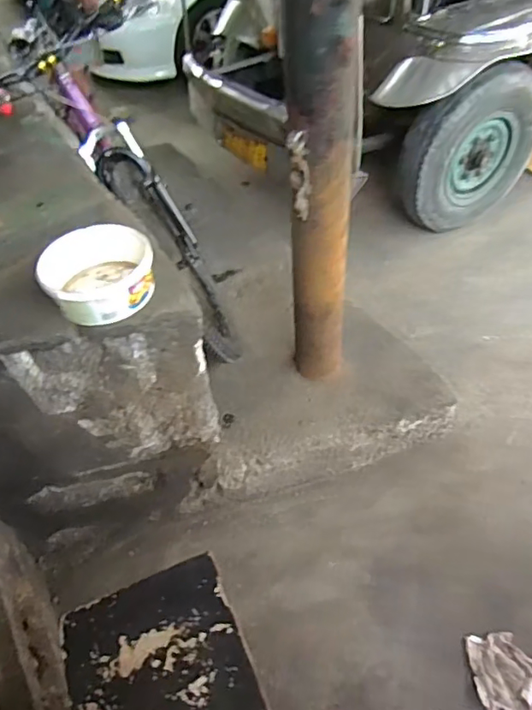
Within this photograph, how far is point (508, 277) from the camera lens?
2.172 m

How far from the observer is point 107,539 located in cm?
146.5

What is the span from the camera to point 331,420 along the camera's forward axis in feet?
5.146

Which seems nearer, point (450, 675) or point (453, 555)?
point (450, 675)

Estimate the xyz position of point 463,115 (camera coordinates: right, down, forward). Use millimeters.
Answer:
(764, -929, 2035)

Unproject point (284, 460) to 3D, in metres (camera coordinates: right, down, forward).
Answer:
(0.052, 0.300, 1.502)

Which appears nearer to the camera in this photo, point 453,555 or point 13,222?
point 13,222

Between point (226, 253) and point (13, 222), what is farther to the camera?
point (226, 253)

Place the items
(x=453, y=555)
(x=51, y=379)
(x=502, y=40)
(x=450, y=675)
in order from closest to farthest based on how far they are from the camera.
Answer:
(x=51, y=379)
(x=450, y=675)
(x=453, y=555)
(x=502, y=40)

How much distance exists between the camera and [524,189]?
258.5 centimetres

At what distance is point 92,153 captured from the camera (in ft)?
4.726

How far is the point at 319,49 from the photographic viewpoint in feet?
3.093

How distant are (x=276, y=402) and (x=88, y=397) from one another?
685mm

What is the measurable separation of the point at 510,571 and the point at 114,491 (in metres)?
1.038

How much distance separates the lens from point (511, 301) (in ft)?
6.829

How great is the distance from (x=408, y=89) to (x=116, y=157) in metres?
1.136

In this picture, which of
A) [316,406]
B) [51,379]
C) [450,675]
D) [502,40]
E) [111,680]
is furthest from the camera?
[502,40]

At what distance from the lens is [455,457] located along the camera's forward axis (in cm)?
160.9

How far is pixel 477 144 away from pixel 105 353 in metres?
1.912

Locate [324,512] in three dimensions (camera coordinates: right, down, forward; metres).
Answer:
(0.167, 0.449, 1.504)

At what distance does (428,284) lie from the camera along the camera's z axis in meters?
2.209

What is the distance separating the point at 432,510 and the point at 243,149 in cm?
181.0

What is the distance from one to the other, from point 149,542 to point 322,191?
106.0 centimetres
